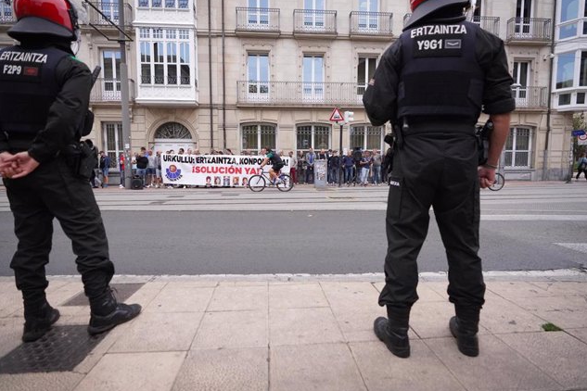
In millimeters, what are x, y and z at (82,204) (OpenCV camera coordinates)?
(-1446, 60, 2389)

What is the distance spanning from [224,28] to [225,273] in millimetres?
18938

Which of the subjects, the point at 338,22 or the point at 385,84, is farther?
the point at 338,22

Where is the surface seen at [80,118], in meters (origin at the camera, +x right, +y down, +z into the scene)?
(-1.41, -0.51, 2.29)

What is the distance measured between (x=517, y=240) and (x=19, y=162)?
650 cm

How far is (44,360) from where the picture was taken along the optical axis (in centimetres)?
223

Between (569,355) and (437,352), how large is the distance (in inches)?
32.8

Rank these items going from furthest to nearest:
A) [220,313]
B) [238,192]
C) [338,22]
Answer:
1. [338,22]
2. [238,192]
3. [220,313]

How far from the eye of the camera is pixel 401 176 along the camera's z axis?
2.24 metres

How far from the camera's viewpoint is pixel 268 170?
16.2 meters

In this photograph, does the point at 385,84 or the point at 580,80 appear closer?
the point at 385,84

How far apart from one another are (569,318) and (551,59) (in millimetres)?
25704

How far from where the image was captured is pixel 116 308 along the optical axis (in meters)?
2.66

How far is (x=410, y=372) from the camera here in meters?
2.11

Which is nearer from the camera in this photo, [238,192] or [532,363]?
[532,363]

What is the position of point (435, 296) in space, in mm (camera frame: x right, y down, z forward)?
(1299, 930, 3246)

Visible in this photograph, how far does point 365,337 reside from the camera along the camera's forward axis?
2506mm

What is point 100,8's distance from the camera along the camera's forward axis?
61.0 feet

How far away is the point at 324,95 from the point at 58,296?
19.1m

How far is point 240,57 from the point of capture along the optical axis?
19956 millimetres

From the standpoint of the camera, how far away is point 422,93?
2.11m

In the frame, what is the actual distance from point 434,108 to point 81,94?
88.4 inches

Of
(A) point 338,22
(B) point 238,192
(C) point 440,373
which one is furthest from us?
(A) point 338,22
